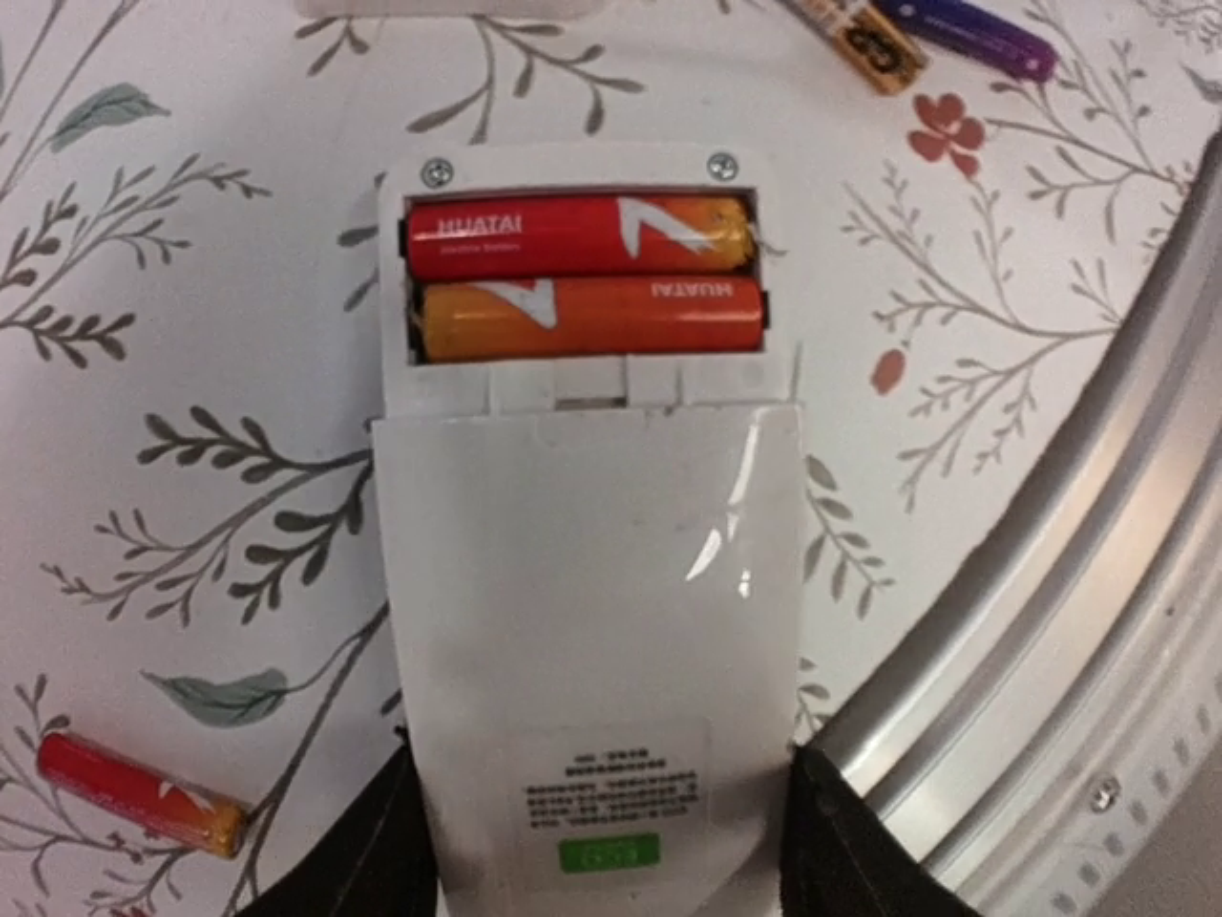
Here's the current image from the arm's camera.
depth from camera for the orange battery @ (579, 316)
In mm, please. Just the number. 78
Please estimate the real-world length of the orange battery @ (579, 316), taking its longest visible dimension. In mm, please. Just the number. 44
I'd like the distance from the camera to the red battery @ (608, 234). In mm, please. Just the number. 77
